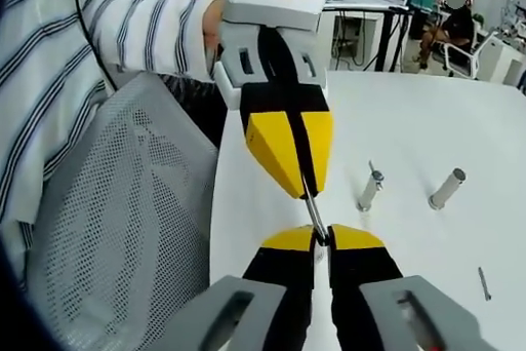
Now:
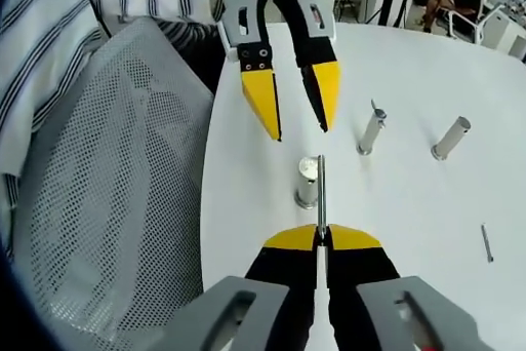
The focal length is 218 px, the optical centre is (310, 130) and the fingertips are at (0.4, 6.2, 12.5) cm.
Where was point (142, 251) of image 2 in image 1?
[154, 294]
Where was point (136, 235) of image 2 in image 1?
[149, 279]
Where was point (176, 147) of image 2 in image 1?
[184, 200]
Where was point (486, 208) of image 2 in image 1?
[483, 250]
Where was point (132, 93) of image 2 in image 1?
[139, 146]
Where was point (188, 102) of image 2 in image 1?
[193, 156]
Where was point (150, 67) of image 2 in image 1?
[155, 120]
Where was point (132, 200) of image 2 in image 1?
[144, 247]
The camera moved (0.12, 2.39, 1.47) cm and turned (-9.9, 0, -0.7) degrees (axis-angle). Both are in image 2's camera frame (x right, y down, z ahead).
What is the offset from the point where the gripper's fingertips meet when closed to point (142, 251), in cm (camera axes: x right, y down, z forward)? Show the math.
In image 1: (154, 294)
Lens distortion: too large to triangulate
Depth by eye ≈ 13.8 cm
Right of the camera ≈ -16.4 cm
Down from the camera ≈ 11.8 cm
From the fingertips = (right, down, depth) - fingertips = (-16.4, 11.8, 13.8) - (0.4, 6.2, 12.5) = (-16.8, 5.6, 1.3) cm
Would closing now pinch that exact spot? no
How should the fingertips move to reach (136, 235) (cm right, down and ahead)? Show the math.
In image 1: (149, 279)
Lens distortion: too large to triangulate
Depth by eye ≈ 14.2 cm
Right of the camera ≈ -16.9 cm
Down from the camera ≈ 10.3 cm
From the fingertips = (right, down, depth) - fingertips = (-16.9, 10.3, 14.2) - (0.4, 6.2, 12.5) = (-17.3, 4.1, 1.7) cm
Would closing now pinch that exact spot? no
